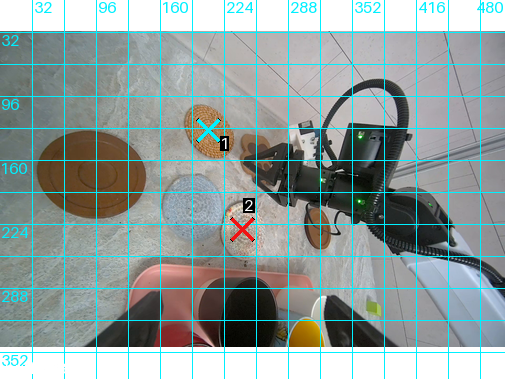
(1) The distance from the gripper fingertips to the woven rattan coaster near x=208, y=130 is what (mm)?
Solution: I estimate 329mm.
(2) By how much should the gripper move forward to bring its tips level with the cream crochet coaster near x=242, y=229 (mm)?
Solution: 227mm ahead.
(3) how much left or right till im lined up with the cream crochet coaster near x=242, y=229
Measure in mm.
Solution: Around 1mm to the right.
